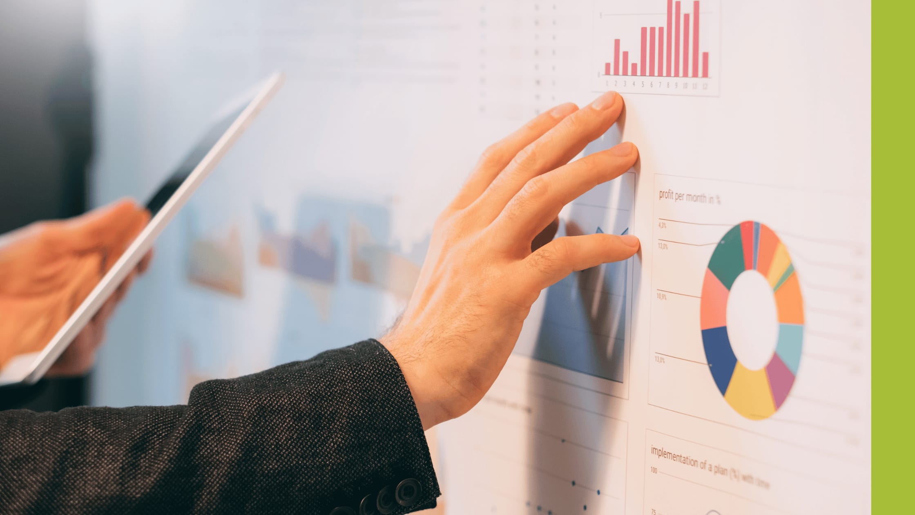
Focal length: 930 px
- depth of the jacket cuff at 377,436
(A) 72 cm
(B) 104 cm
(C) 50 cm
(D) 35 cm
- (C) 50 cm
